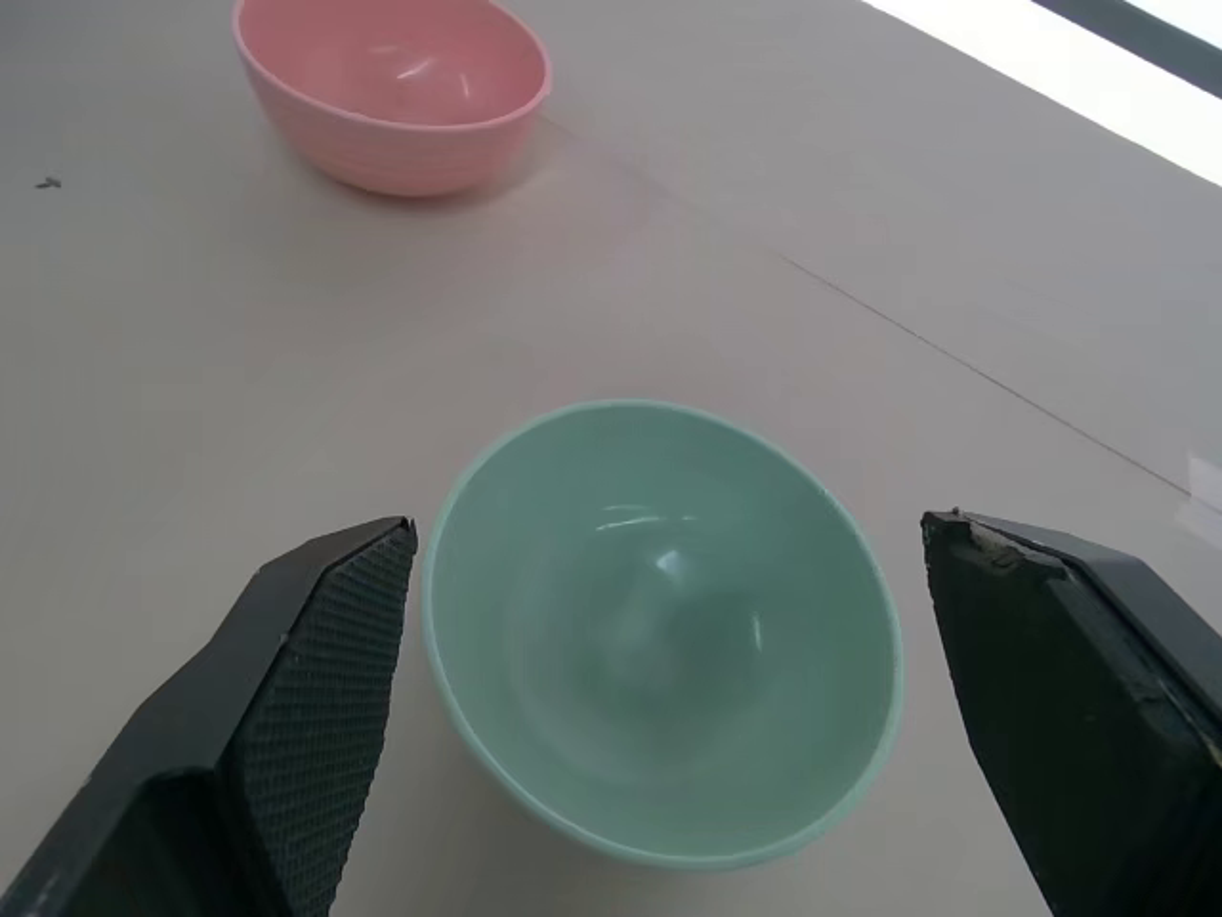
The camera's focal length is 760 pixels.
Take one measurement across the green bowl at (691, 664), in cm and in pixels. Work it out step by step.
Actual size ≈ 11.8 cm
Endpoints: (484, 456), (840, 813)
Size in the image = √((840 − 484)² + (813 − 456)²) = 504 px
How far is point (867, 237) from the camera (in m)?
0.422
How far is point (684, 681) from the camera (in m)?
0.226
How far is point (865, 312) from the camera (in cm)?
38.4
